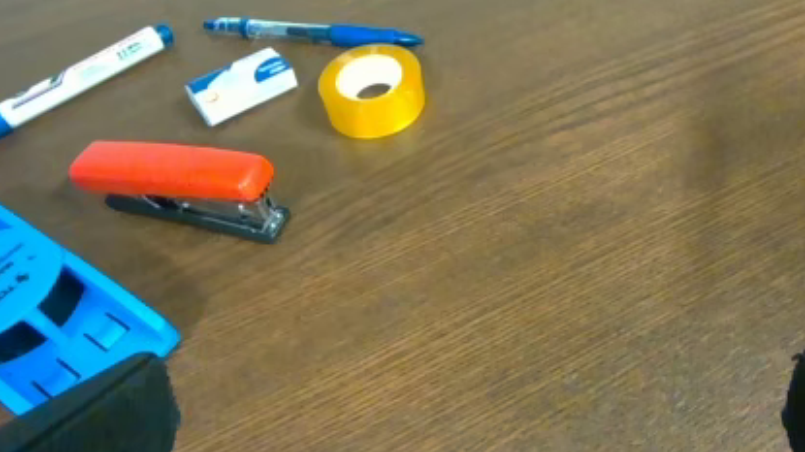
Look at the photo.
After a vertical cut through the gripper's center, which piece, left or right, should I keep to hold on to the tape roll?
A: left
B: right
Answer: A
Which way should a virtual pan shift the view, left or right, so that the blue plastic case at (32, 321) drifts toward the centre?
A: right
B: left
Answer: B
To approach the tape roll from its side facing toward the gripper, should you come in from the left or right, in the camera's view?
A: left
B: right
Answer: B
